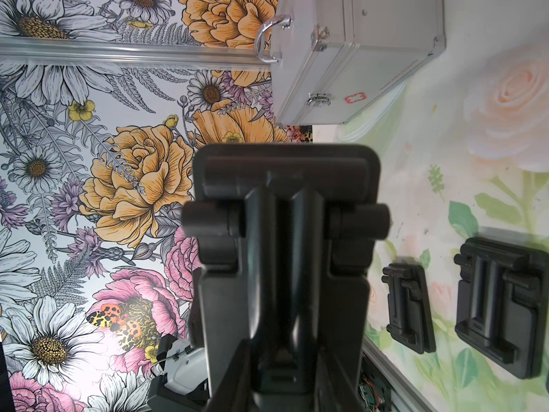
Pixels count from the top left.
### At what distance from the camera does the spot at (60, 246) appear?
Around 69.9cm

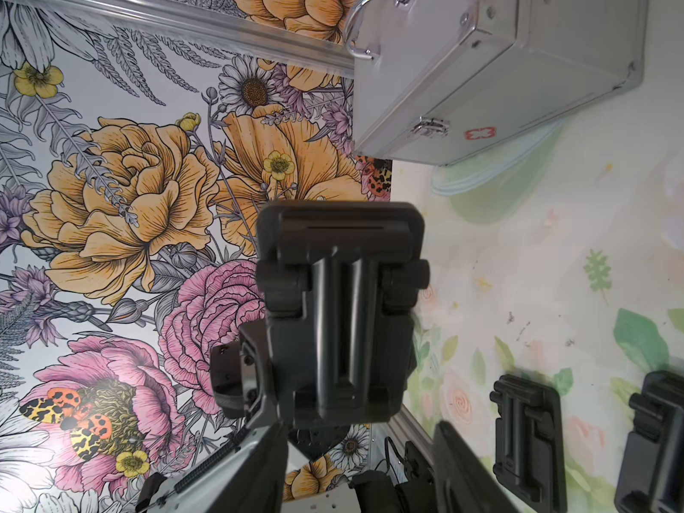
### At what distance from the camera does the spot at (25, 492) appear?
Around 61.2cm

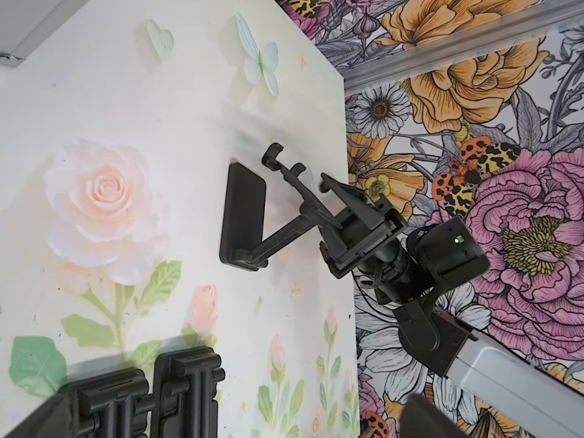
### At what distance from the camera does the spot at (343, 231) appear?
Around 42.7cm

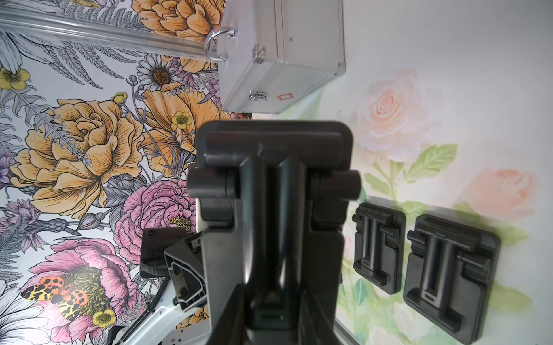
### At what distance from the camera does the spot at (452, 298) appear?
Around 21.3cm

